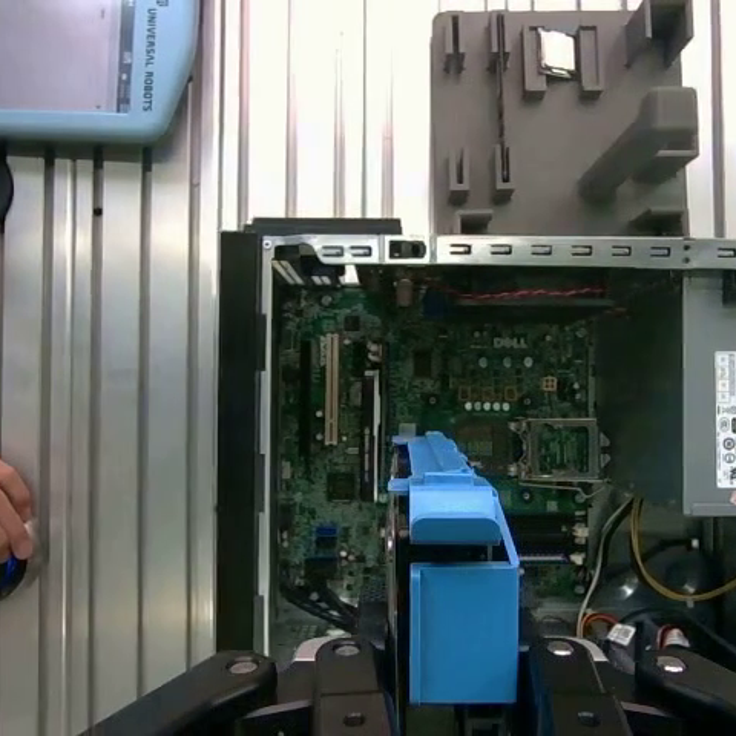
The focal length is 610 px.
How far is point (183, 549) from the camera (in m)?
0.493
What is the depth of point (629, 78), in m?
0.503
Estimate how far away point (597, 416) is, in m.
0.480
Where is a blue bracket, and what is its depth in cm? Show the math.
Location: (462, 601)
Edge pixels: (409, 574), (518, 563)
Size in pixels = sqrt((518 - 409)^2 + (574 - 563)^2) = 110 px
Physical size ≈ 2.1 cm
Depth = focal length * physical size / size in pixels = 610 * 2.1 / 110 = 11.6 cm
